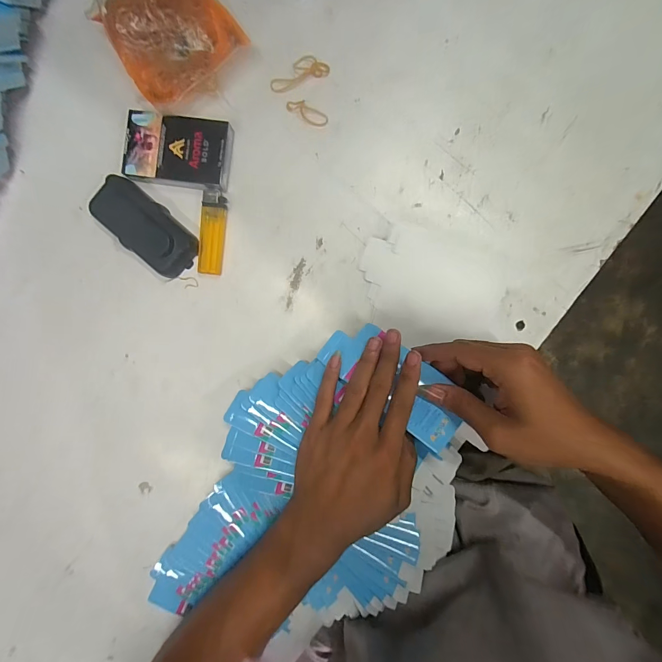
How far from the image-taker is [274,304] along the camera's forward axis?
34.3 cm

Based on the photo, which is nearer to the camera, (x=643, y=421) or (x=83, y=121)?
(x=83, y=121)

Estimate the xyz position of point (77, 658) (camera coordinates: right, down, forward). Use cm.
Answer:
(-26.9, 34.8, 36.0)

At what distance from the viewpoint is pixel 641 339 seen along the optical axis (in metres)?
0.913

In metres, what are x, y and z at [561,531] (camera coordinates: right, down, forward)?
(0.248, 0.216, 0.365)

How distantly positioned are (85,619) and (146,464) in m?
0.177

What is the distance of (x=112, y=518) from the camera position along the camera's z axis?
355mm

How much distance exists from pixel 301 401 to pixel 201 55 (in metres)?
0.342

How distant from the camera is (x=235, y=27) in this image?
32.4 cm

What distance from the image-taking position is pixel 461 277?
1.078ft

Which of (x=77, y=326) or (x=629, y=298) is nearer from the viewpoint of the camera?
(x=77, y=326)

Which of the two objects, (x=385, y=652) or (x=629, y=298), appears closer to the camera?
(x=385, y=652)

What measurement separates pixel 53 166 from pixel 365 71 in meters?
0.324

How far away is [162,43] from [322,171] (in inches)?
7.32

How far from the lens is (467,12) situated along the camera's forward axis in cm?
32.5

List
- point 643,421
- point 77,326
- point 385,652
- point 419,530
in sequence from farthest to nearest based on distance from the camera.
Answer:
point 643,421
point 77,326
point 419,530
point 385,652

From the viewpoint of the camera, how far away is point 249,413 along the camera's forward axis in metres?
0.319

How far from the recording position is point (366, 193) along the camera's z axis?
0.336 meters

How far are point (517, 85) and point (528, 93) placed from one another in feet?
0.045

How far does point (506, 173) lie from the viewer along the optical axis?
33.0 centimetres

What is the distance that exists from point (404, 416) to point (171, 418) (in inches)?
9.42

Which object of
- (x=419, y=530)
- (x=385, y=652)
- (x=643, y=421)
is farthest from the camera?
(x=643, y=421)

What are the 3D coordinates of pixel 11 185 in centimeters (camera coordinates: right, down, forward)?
(-32.4, -14.8, 34.4)
